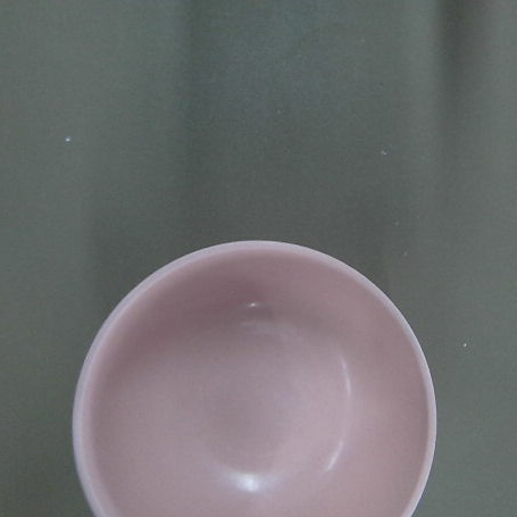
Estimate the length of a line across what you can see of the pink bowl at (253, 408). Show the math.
Actual size ≈ 12.1 cm
Opposite edges: (76, 393), (433, 393)
Size in pixels = 433 − 76 = 357 px
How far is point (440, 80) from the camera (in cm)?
23.9
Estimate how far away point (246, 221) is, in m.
0.232
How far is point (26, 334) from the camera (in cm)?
22.5
